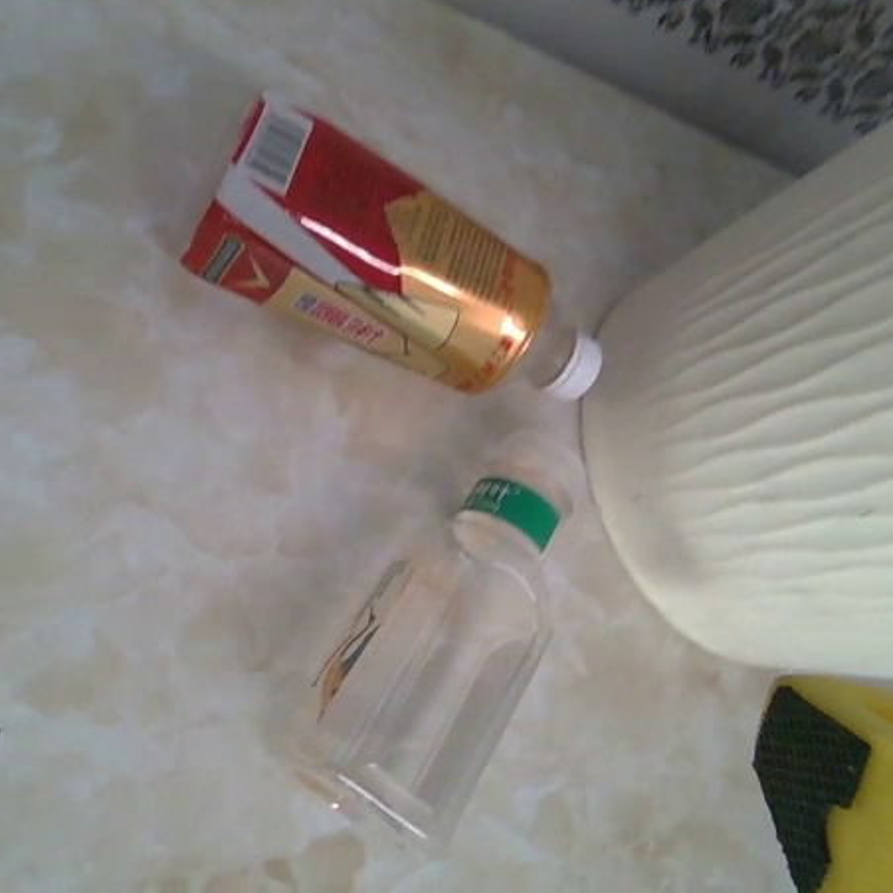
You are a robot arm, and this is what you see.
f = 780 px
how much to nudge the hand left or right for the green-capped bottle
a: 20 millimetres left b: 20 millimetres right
b
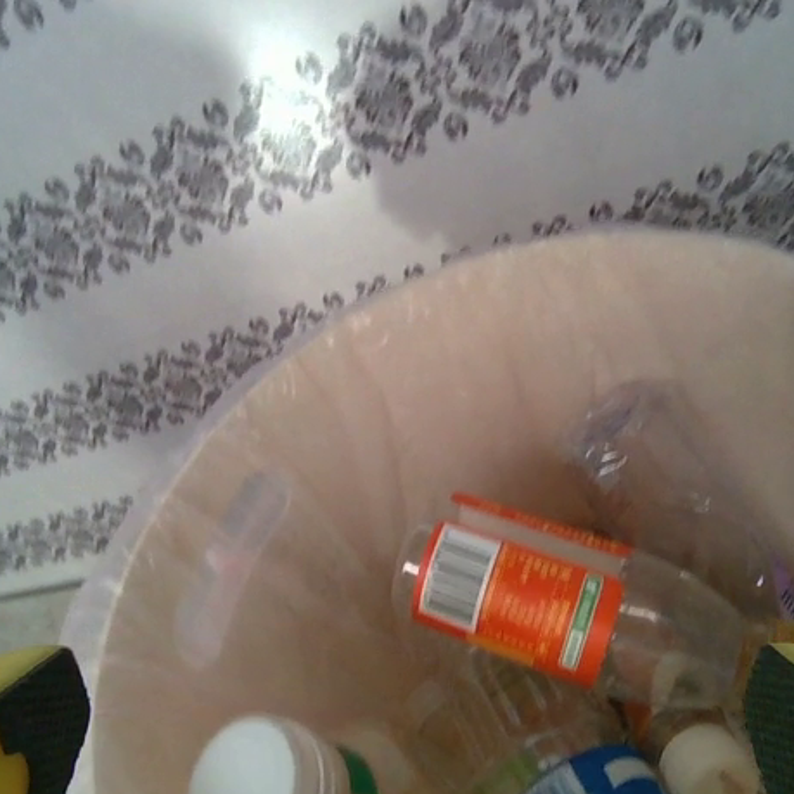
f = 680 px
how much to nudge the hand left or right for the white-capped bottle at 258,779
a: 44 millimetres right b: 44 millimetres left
b
